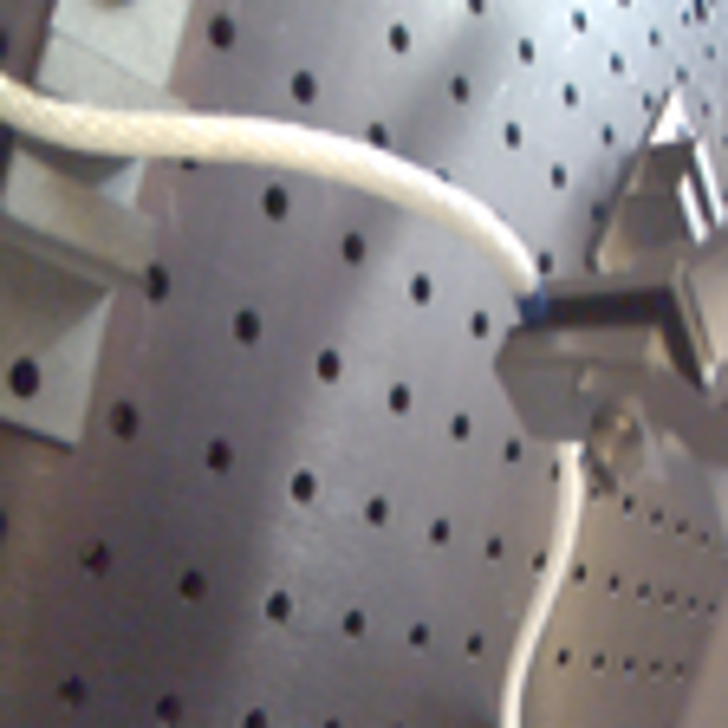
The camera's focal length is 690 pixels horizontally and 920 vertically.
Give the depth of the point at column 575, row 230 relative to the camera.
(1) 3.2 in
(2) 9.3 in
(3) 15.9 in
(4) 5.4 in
2
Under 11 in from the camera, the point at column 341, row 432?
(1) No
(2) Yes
2
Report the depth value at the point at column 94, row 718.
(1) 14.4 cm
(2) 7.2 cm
1
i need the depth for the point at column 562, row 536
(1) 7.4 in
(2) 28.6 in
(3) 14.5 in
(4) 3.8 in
1
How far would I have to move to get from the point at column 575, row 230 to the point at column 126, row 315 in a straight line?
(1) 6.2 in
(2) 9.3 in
1
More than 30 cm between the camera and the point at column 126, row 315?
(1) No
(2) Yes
1
